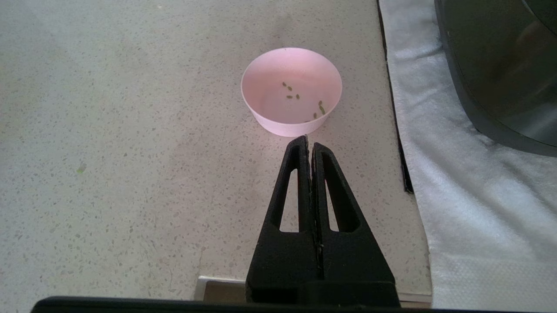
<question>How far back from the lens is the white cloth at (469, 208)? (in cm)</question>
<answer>Approximately 29.2 cm.</answer>
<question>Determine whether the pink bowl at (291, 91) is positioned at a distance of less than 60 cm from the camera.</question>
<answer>Yes.</answer>
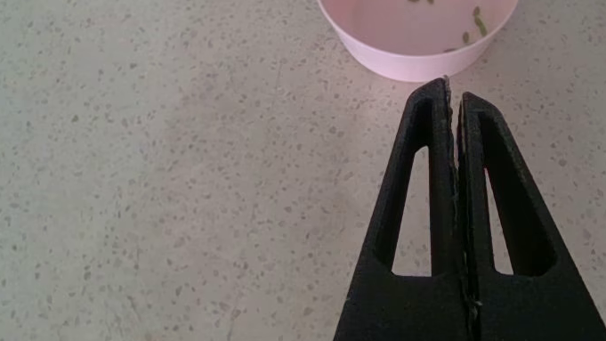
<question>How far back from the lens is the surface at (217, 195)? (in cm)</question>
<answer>Approximately 31.8 cm.</answer>
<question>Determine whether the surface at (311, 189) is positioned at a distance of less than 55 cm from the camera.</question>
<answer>Yes.</answer>
